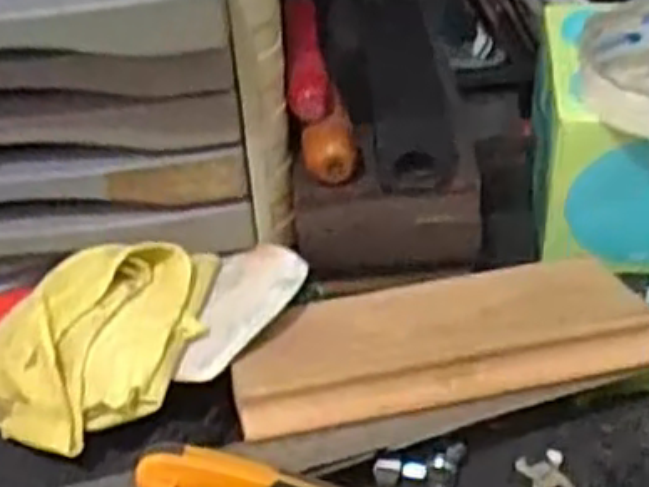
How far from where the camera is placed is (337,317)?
0.516m

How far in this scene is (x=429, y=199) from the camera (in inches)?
21.71

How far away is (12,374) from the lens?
0.510 meters

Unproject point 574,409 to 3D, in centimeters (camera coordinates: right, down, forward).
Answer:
(12.7, 8.4, 52.4)

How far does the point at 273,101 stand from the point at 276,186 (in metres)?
0.049

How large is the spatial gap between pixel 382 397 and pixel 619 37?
0.819ft

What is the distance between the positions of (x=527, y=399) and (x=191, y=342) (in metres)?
0.165

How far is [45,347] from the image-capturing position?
0.504 meters

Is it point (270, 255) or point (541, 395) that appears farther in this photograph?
point (270, 255)

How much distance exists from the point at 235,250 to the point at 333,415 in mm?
134

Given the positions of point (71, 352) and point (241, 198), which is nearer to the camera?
point (71, 352)

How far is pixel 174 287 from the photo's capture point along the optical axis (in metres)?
0.523

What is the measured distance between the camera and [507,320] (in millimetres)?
507

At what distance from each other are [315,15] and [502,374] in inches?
9.05

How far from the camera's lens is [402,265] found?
557mm

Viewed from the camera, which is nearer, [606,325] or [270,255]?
[606,325]

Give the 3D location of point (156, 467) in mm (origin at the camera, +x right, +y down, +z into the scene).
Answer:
(-64, 86, 394)

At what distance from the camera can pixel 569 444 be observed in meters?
0.511

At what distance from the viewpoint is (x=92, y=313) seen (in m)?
0.514

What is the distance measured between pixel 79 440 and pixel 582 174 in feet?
0.992

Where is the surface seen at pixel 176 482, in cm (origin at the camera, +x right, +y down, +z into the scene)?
(-5.7, 9.2, 39.6)
